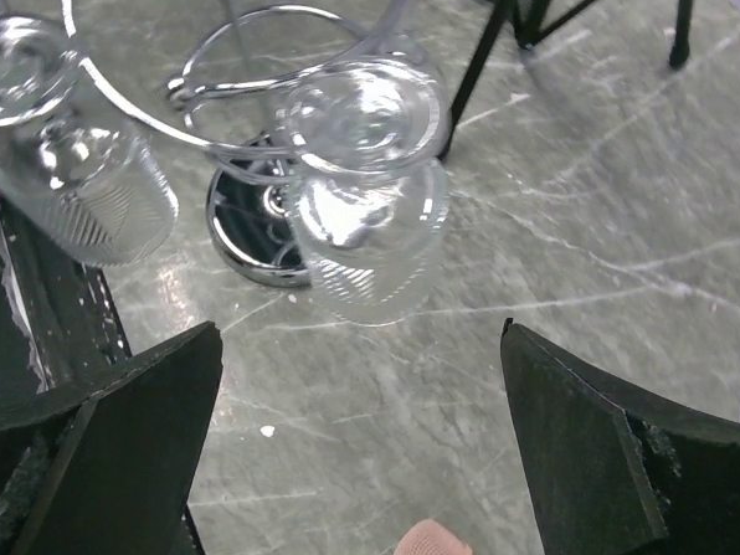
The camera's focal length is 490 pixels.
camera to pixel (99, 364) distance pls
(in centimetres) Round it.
The z-distance from the camera to pixel (99, 364) is 39 cm.
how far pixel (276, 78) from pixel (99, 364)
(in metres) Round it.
The direct distance between pixel (276, 78) and pixel (99, 364) works out to 0.31 m.
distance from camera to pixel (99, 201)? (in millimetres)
Pixel (99, 201) has a depth from the camera of 233 mm.
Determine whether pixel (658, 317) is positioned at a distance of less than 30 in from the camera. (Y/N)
Y
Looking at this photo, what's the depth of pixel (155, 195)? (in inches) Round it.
The distance between the lens and pixel (155, 195) is 10 in.
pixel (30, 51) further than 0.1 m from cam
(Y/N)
Y
